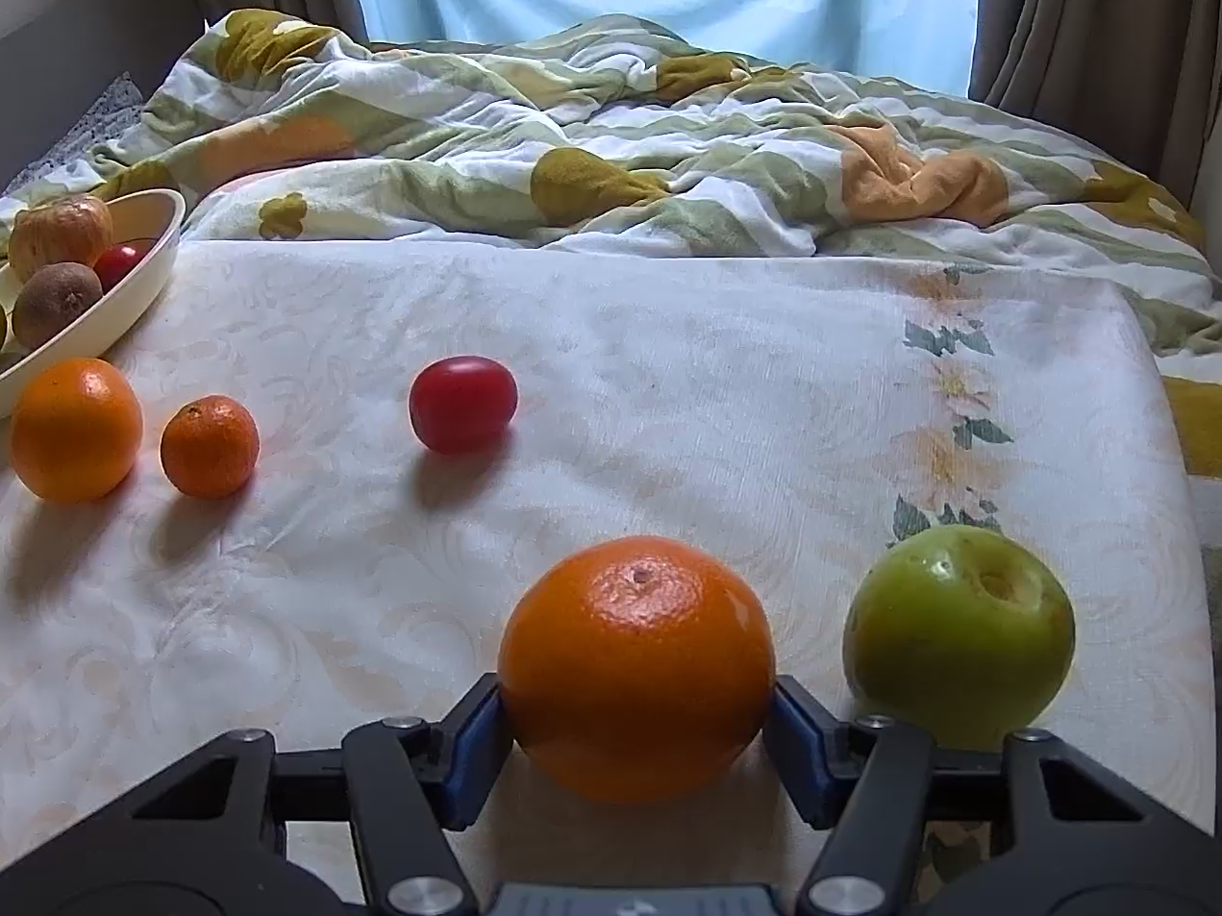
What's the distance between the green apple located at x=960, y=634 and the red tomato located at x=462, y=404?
The distance separating the green apple and the red tomato is roughly 15.0cm.
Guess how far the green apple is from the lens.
From the viewpoint of this photo, the green apple is 12.8cm away.
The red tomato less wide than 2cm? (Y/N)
N
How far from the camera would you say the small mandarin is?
The camera sees the small mandarin at a depth of 19.9cm.
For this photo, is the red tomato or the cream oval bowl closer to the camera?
Between the cream oval bowl and the red tomato, the nearer to the camera turns out to be the red tomato.
